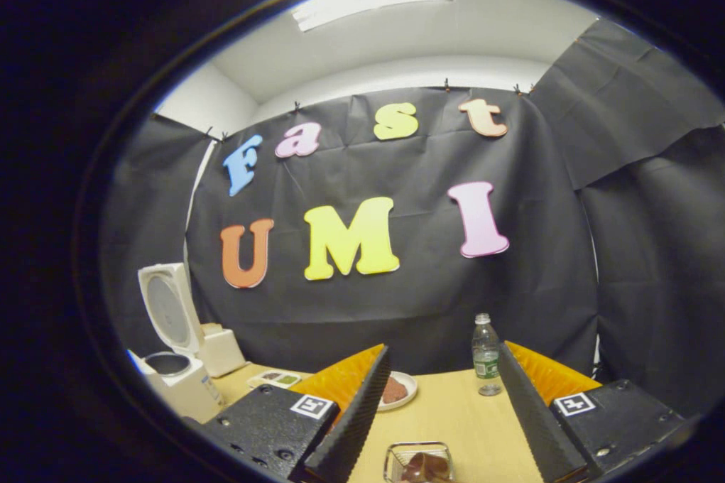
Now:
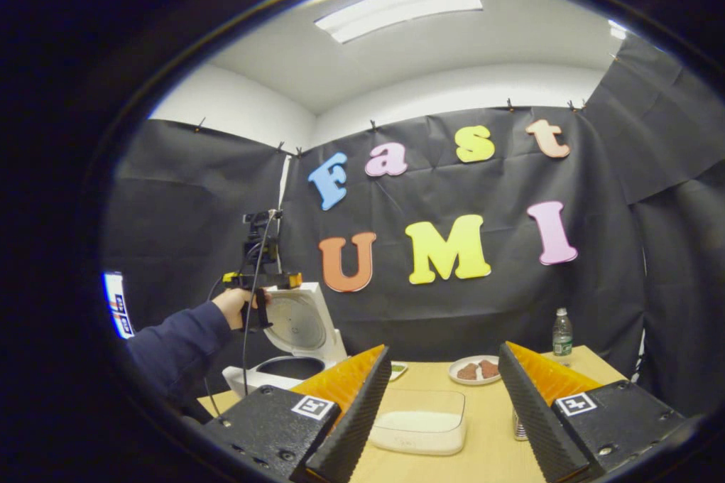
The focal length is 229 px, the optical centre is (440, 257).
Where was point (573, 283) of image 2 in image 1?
[506, 281]
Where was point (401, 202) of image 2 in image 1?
[304, 185]
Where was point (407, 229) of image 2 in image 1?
[307, 215]
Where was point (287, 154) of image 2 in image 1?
[212, 139]
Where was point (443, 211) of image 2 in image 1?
[348, 193]
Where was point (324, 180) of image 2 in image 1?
[237, 163]
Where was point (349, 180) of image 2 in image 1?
[258, 162]
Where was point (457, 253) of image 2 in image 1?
[360, 242]
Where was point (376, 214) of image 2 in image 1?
[277, 199]
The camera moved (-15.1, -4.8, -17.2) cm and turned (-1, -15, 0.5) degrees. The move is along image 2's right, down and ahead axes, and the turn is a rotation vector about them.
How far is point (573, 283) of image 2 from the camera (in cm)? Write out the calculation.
Same point in image 1: (506, 281)
Lens distortion: too large to triangulate
Depth ~ 84.5 cm
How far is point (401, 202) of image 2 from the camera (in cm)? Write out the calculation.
Same point in image 1: (304, 185)
Lens distortion: too large to triangulate
Depth ~ 103.7 cm
